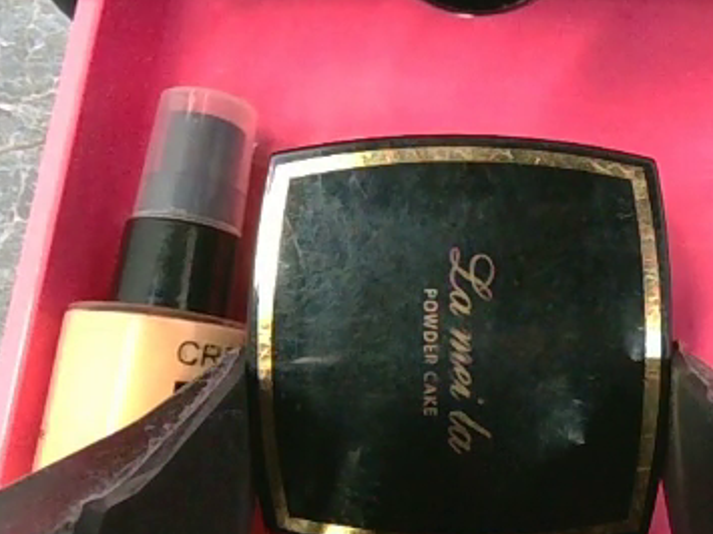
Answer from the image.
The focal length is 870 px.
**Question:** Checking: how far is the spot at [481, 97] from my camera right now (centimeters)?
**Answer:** 18.3

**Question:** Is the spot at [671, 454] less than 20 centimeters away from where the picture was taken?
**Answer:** yes

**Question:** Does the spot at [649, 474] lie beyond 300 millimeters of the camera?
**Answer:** no

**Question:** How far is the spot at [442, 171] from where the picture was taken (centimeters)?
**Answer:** 13.4

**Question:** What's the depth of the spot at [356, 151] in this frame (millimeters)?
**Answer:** 137

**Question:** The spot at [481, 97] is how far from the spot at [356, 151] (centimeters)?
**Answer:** 5.7

